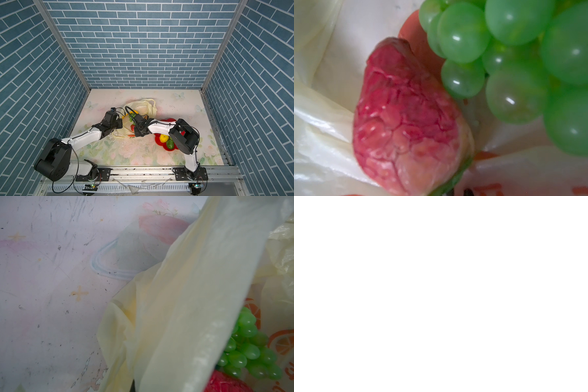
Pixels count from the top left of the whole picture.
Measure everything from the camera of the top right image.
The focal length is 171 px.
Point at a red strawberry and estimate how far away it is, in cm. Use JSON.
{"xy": [406, 126], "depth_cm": 6.2}
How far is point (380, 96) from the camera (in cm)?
6.5
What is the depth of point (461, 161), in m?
0.071
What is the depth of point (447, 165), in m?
0.066
